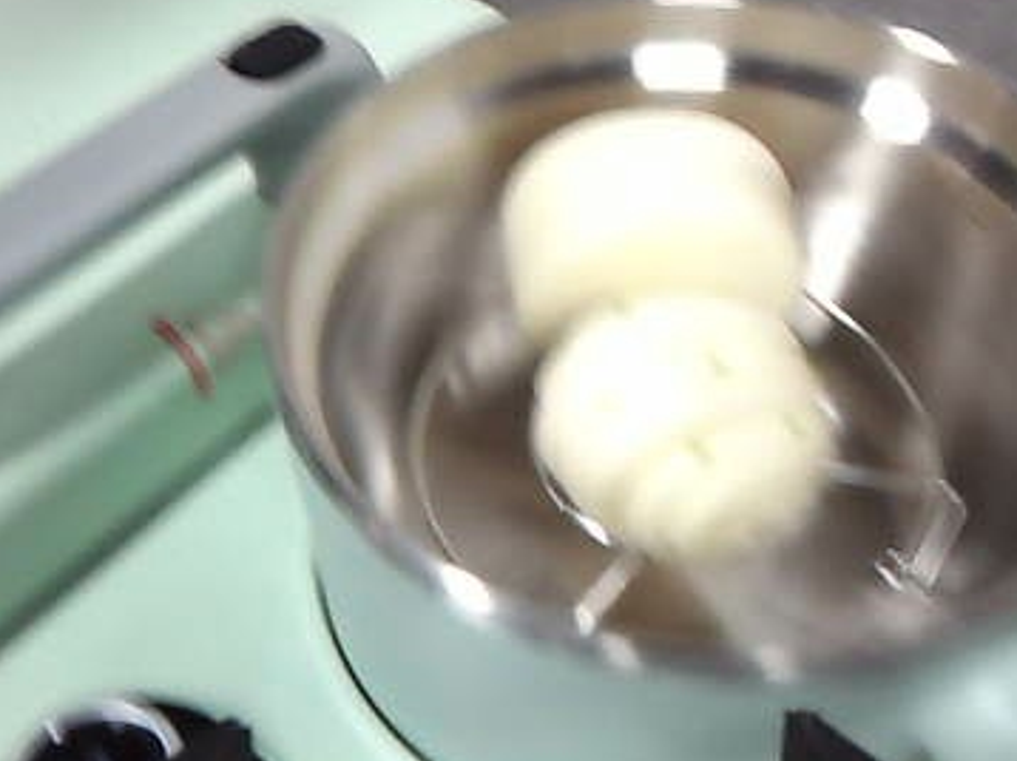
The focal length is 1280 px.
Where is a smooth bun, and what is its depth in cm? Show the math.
Pixel: (651, 208)
Endpoints: (500, 235), (790, 198)
Size in the image = sqrt((790 - 500)^2 + (235 - 198)^2) = 292 px
True size: about 5.9 cm
Distance from the camera = focal length * true size / size in the image = 1280 * 5.9 / 292 = 25.9 cm
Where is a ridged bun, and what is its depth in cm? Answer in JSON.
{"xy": [688, 418], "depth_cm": 22.2}
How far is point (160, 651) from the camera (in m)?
0.27
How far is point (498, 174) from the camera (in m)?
0.27
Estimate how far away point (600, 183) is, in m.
0.25
